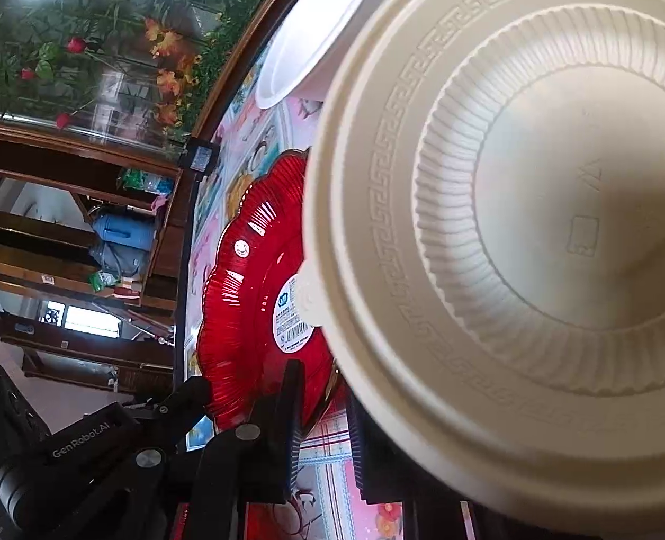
Is the distance from the camera to the surface at [106, 139] smaller than the distance from the camera to the surface at [146, 261]?
[A] No [B] Yes
Answer: B
How far off is the surface at [149, 347] from whoever took this picture?
[A] 2 feet [B] 11 feet [C] 5 feet [D] 22 feet
Answer: B
Please determine how far apart the surface at [111, 218] and the surface at [146, 261] are.
[A] 2 feet [B] 1 foot
Answer: B
depth of the surface at [111, 218]
[A] 9 feet [B] 20 feet [C] 5 feet
Answer: C
